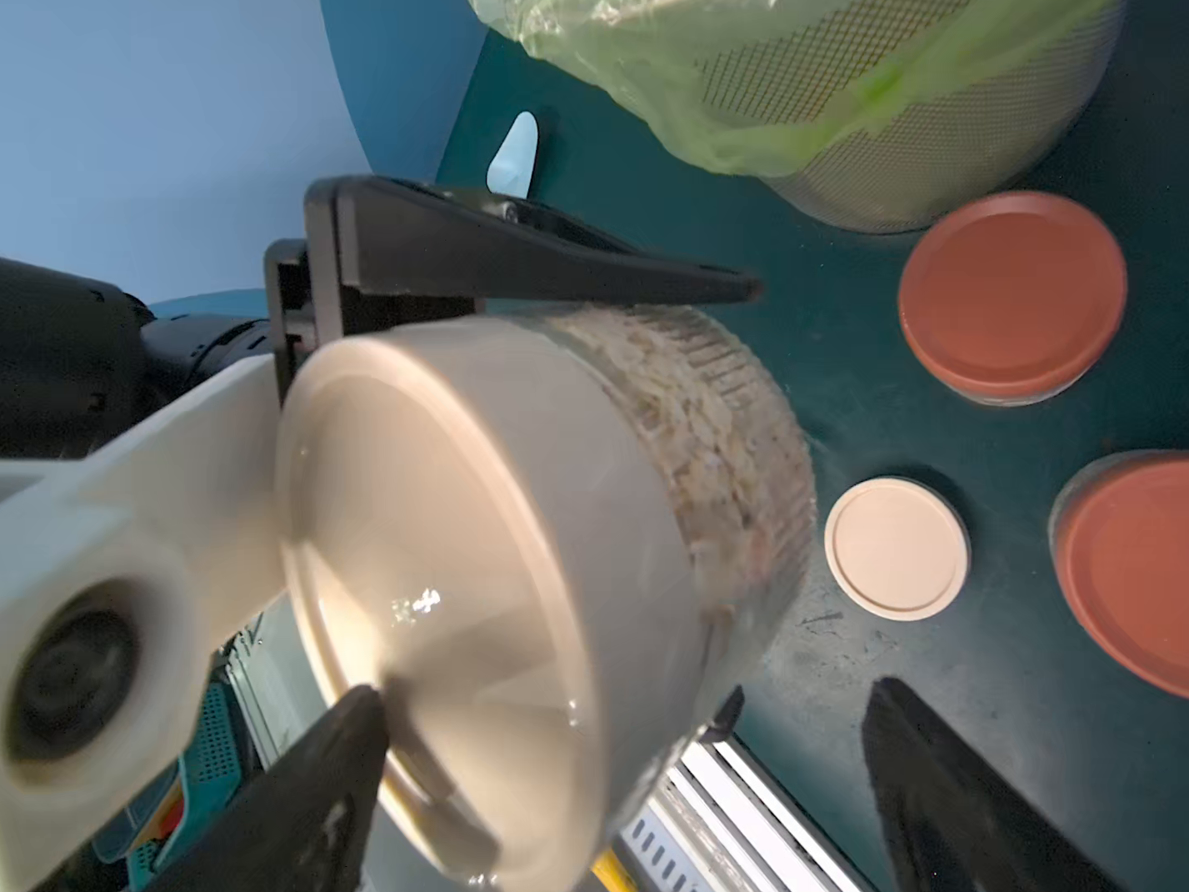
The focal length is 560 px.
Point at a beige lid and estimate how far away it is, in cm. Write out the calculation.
Pixel: (896, 537)
Edges: (853, 598), (940, 498)
Apparent span = √((940 − 853)² + (598 − 498)²) = 133 px
True span ≈ 7.9 cm
Distance = focal length × true span ÷ apparent span = 560 × 7.9 ÷ 133 = 33.3 cm
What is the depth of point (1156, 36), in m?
0.301
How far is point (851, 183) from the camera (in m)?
0.299
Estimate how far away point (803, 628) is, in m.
0.391
